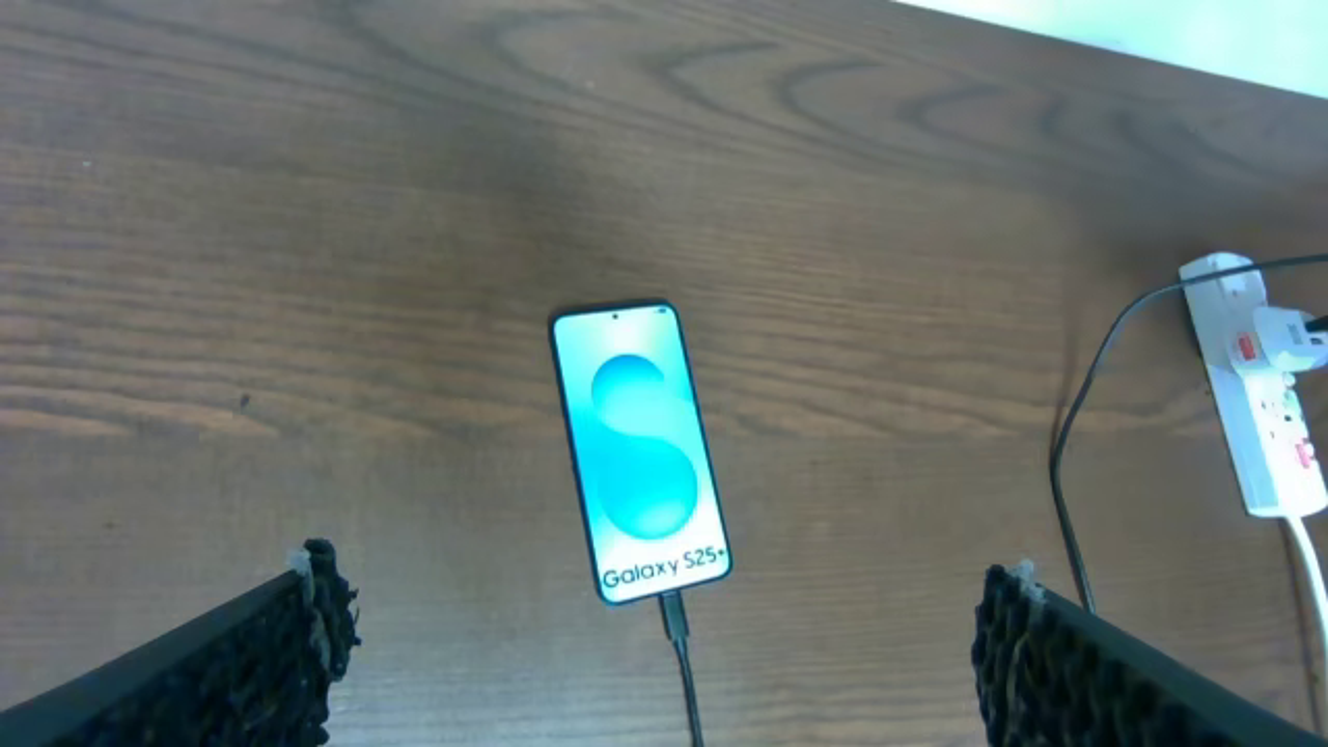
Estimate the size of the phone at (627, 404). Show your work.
True span ~ 15.8 cm
Edge pixels: (606, 305), (667, 589)
Apparent span = sqrt((667 - 606)**2 + (589 - 305)**2) = 290 px
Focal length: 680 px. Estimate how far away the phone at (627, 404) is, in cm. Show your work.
Depth = focal length * true span / apparent span = 680 * 15.8 / 290 = 37.0 cm
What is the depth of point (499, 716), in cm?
32.0
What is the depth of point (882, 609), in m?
0.393
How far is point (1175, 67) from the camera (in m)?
0.628
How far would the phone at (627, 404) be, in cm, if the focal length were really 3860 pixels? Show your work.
Depth = focal length * true span / apparent span = 3860 * 15.8 / 290 = 210.3 cm
